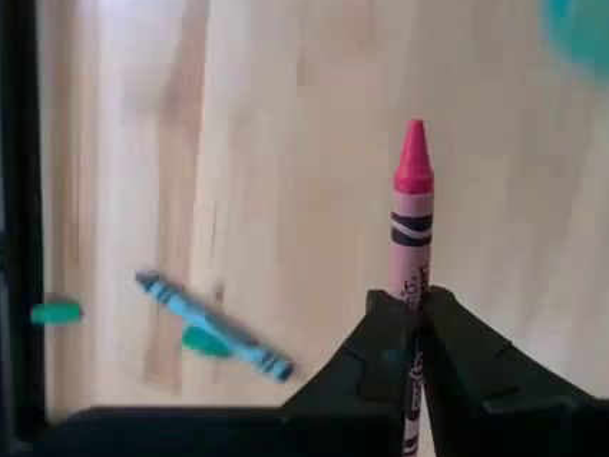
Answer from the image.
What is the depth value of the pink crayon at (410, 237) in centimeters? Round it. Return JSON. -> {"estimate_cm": 9}
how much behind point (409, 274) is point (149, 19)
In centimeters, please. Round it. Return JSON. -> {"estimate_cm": 12}
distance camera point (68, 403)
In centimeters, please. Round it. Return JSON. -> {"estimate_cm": 29}
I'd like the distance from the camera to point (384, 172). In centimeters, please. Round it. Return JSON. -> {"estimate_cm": 18}
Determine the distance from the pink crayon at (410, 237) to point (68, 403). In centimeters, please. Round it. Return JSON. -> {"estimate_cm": 28}
